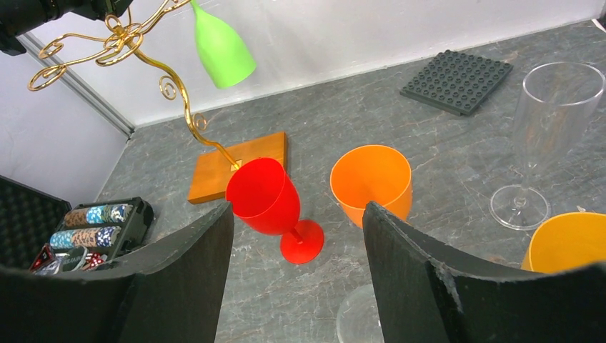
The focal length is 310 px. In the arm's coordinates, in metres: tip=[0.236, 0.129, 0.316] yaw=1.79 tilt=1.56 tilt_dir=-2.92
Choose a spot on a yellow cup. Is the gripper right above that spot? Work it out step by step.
Yellow cup: pixel (567, 246)
Going straight down, the gripper lands at: (392, 334)
Gap right in the image ≈ 0.165 m
Gap up in the image ≈ 0.030 m
Image right, in the arm's axes = (cos(yaw), sin(yaw)) = (cos(1.79), sin(1.79)) = (-0.217, 0.976)
Image up, in the arm's axes = (-sin(yaw), cos(yaw)) = (-0.976, -0.217)
Move = gap right × image right + gap up × image up = 0.165 × (-0.217, 0.976) + 0.030 × (-0.976, -0.217) = (-0.065, 0.155) m
Goal = tip + move = (0.236, 0.129) + (-0.065, 0.155) = (0.171, 0.284) m
Distance to move = √((-0.065)² + 0.155²) = 0.168 m
Lined up (within 0.02 m)? 0.168 ≥ 0.02, so no
